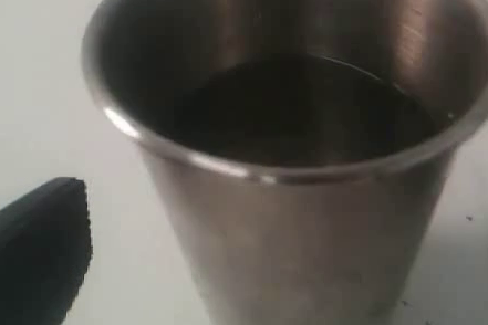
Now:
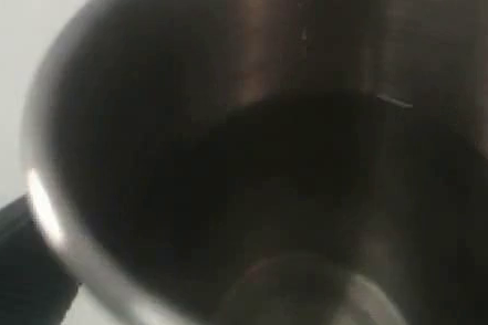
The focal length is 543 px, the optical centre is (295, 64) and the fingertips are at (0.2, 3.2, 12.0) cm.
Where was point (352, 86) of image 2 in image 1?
[298, 50]
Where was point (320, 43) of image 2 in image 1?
[271, 20]
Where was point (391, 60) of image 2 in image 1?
[323, 27]
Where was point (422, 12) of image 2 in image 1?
out of view
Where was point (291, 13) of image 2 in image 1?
[248, 1]
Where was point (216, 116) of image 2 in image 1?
[204, 78]
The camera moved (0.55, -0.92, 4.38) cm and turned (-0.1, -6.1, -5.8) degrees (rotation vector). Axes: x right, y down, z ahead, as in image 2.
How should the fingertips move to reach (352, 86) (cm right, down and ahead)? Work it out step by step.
In image 1: (298, 50)
Lens distortion: small
With the camera's turn undone = (298, 50) rotated by (0.1, 6.1, 5.8) degrees = (357, 52)
Shift in y = 52 − 86 = -34 px
Pixels from centre = 52 − 64 = -12 px
Depth = (focal length × move down − pixels from centre × move ahead) / shift = (543 × (-0.92) − (-12) × 4.38) / (-34) = (-499.56 − (-52.56)) / (-34) = -447 / (-34) = 13.1 cm
Right of the camera = (x − centre x) × depth / focal length = (352 − 295) × 13.1 / 543 = 1.4 cm
Down from the camera = (y − centre y) × depth / focal length = (86 − 64) × 13.1 / 543 = 0.5 cm
From the fingertips = (right, down, depth) − fingertips = (1.4, 0.5, 13.1) − (0.2, 3.2, 12.0) = (1.2, -2.7, 1.1) cm
Between the fingers? no
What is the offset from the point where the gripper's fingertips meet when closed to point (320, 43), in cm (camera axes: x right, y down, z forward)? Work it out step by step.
In image 1: (271, 20)
Lens distortion: small
With the camera's turn undone = (271, 20) rotated by (0.1, 6.1, 5.8) degrees = (333, 20)
Shift in y = 20 − 43 = -23 px
Pixels from centre = 20 − 64 = -44 px
Depth = (focal length × move down − pixels from centre × move ahead) / shift = (543 × (-0.92) − (-44) × 4.38) / (-23) = (-499.56 − (-192.72)) / (-23) = -306.84 / (-23) = 13.3 cm
Right of the camera = (x − centre x) × depth / focal length = (320 − 295) × 13.3 / 543 = 0.6 cm
Down from the camera = (y − centre y) × depth / focal length = (43 − 64) × 13.3 / 543 = -0.5 cm
From the fingertips = (right, down, depth) − fingertips = (0.6, -0.5, 13.3) − (0.2, 3.2, 12.0) = (0.4, -3.7, 1.3) cm
Between the fingers? no
